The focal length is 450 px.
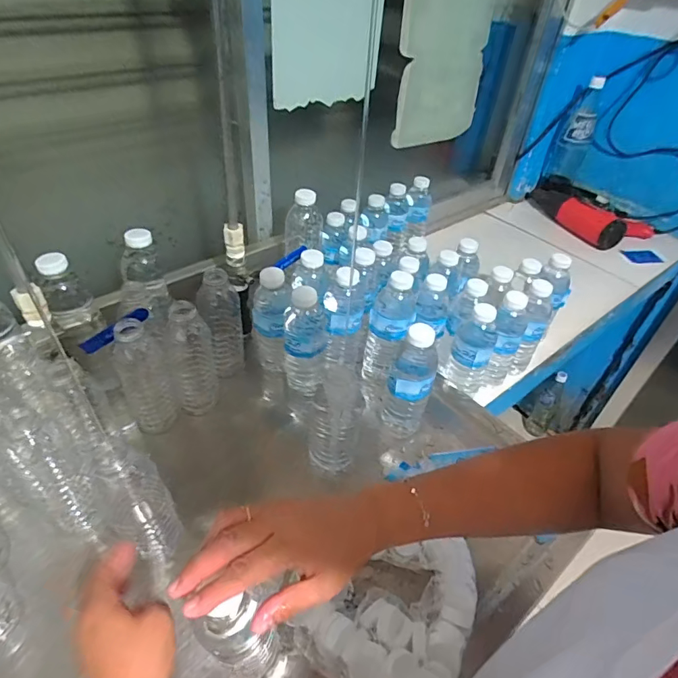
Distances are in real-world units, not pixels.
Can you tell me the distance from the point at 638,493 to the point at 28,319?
1.952ft

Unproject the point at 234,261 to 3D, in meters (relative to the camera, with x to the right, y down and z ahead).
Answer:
(-0.145, -0.109, 0.630)

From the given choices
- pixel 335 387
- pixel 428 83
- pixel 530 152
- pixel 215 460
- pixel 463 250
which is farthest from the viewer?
pixel 530 152

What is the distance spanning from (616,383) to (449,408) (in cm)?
106.5

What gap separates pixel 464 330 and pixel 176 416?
422 mm

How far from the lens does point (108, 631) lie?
31.5 centimetres

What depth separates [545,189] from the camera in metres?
1.23

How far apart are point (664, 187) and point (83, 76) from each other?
50.35 inches

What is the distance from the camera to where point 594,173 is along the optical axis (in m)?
1.18

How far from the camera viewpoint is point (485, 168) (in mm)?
1280

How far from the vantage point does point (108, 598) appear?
1.110 ft

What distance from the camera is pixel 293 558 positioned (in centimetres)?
31.3

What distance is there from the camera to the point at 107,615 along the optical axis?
325 mm

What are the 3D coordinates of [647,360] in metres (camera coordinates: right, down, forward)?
(0.938, 0.065, 1.373)

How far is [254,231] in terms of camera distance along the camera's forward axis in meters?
0.78

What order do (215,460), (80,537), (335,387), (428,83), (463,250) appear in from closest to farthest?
(335,387) → (80,537) → (215,460) → (463,250) → (428,83)

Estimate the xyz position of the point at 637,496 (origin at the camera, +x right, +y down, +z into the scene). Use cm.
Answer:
(21.4, 11.2, 32.3)

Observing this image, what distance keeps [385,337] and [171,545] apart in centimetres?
36.4

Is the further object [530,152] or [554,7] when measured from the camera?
[530,152]

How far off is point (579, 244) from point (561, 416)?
760 mm

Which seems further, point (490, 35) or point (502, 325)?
point (490, 35)

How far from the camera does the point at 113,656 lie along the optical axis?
0.30 meters

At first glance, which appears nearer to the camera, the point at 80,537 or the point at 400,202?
the point at 80,537
